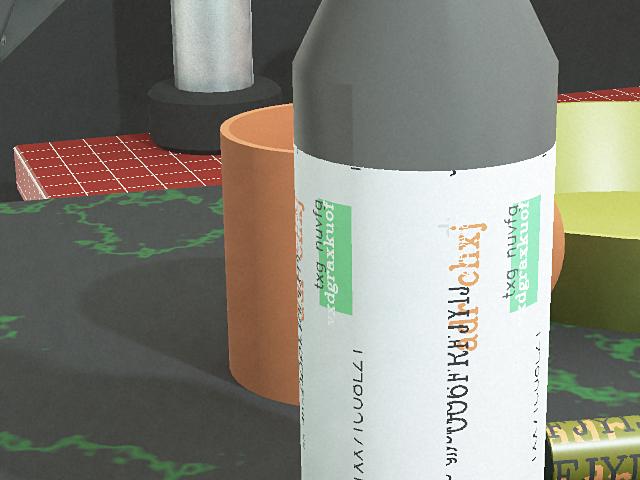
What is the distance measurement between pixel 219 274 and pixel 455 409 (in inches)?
11.03

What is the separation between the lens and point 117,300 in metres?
0.563

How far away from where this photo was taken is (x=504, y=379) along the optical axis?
326 millimetres

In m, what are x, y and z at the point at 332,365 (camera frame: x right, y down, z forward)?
(0.003, 0.031, 0.331)

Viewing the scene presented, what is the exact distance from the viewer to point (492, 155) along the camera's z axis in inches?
12.10

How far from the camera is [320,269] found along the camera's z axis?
1.070ft

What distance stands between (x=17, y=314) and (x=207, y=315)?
0.254 ft

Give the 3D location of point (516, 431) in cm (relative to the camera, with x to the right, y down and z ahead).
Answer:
(4.8, 4.7, 33.4)

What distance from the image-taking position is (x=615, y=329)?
1.705 feet

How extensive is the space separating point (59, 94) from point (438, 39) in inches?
24.67

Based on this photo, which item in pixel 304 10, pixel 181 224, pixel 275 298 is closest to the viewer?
pixel 275 298

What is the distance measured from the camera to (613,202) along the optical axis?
0.674 m

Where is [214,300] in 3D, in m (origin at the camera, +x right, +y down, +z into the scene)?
(-0.044, 0.025, 0.561)

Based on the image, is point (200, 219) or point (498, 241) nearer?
point (498, 241)

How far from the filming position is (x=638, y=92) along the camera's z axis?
3.118 feet

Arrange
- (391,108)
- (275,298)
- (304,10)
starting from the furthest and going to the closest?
(304,10)
(275,298)
(391,108)

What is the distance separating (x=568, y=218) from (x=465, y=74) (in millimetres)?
360

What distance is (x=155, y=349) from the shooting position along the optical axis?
51.1cm

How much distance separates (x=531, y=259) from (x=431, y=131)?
4.4cm

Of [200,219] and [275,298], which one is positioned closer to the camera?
[275,298]

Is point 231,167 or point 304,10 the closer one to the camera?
point 231,167

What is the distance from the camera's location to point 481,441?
32.8cm
